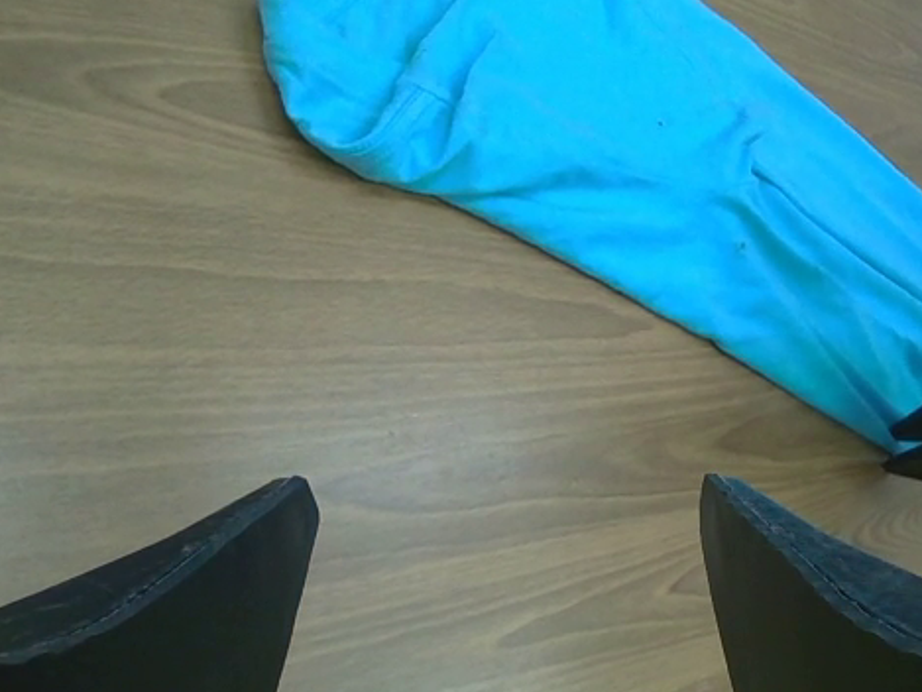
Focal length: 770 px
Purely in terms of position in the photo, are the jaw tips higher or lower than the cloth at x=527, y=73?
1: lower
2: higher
1

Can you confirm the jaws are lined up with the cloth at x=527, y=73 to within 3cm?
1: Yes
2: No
2

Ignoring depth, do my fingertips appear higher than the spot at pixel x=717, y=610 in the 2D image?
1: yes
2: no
1

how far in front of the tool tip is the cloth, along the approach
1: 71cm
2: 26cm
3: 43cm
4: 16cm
2

